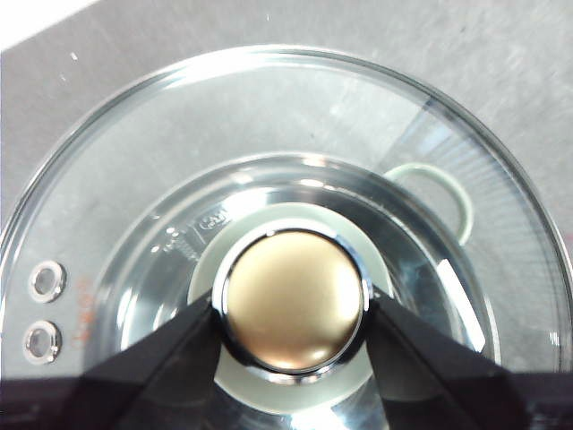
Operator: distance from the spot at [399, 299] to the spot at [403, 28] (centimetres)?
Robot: 40.7 centimeters
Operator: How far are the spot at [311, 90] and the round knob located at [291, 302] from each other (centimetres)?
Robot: 38.6 centimeters
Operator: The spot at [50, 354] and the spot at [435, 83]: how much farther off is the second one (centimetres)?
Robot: 25.3 centimeters
